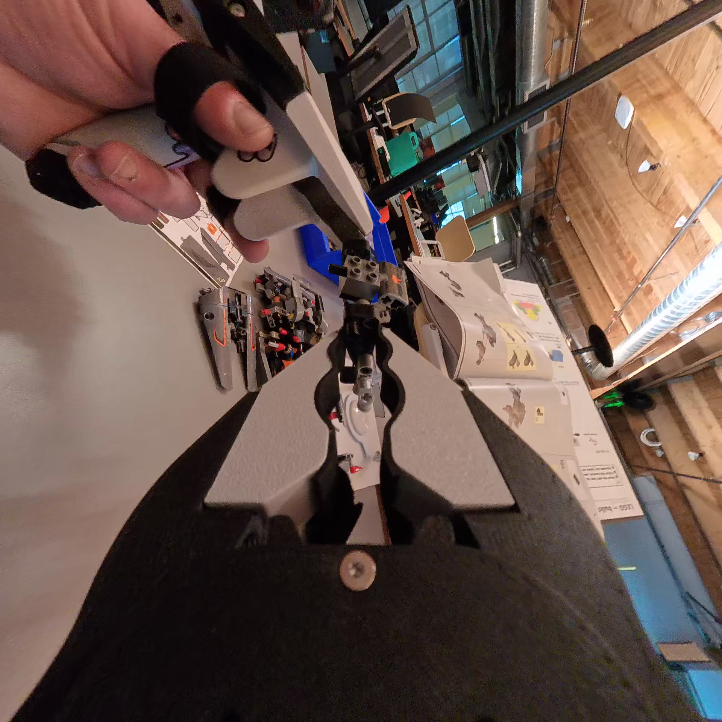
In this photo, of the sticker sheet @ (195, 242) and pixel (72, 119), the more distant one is the sticker sheet @ (195, 242).
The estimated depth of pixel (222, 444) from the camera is 0.08 meters.
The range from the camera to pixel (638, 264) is 4.50 meters.
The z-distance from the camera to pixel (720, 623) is 4.57 meters.
